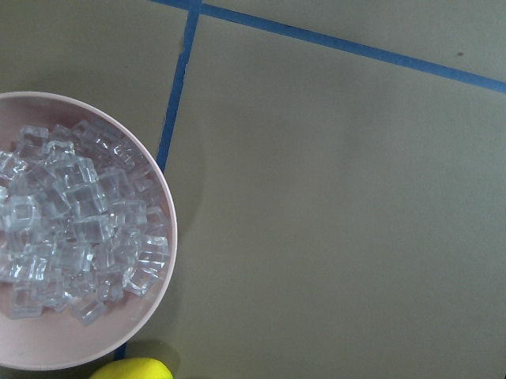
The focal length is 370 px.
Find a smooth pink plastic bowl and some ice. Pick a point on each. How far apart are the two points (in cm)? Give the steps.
Smooth pink plastic bowl: at (51, 341), depth ≈ 29.7 cm
Ice: at (93, 229), depth ≈ 29.9 cm
Offset in the image plane ≈ 9.8 cm
Depth offset = 29.9 - 29.7 = 0.2 cm
Straight-line distance = √(offset in the image plane² + depth offset²) = √(9.8² + 0.2²) = 9.8 cm
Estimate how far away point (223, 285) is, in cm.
36.8
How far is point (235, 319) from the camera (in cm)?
37.1
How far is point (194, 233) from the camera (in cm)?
36.2
